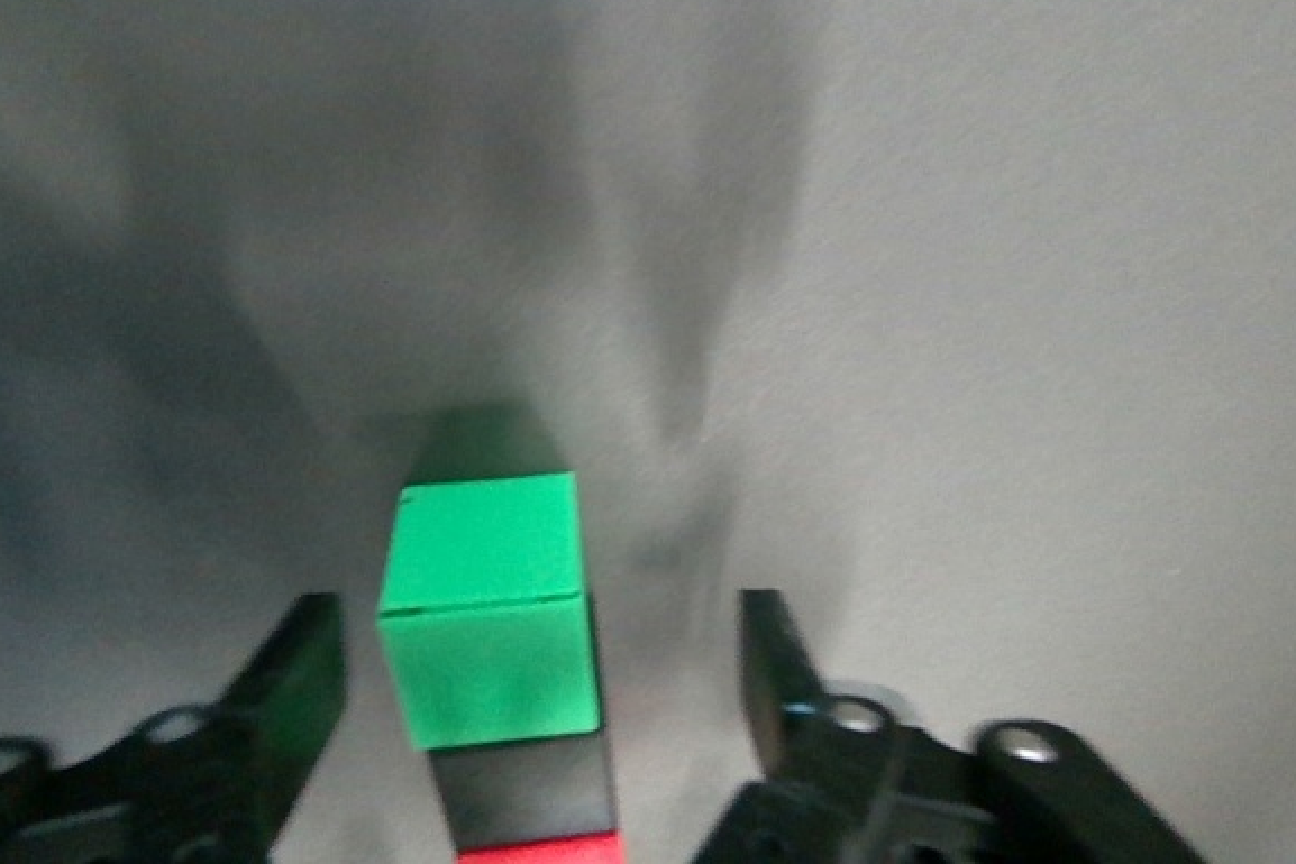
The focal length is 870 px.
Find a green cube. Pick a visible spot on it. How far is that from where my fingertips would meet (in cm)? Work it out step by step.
Where the fingertips would meet: at (543, 663), depth ~ 16.4 cm
Green cube: at (484, 622), depth ~ 13.9 cm
Ahead = object depth - fingertip depth = 13.9 - 16.4 = -2.5 cm
Right of the fingertips ~ -0.8 cm
Down from the fingertips ~ -1.6 cm
Straight-line distance = sqrt(ahead**2 + right**2 + down**2) = sqrt((-2.5)**2 + (-0.8)**2 + (-1.6)**2) = 3.1 cm
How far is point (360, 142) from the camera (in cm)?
13.8
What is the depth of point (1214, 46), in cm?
14.2
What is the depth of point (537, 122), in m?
0.139
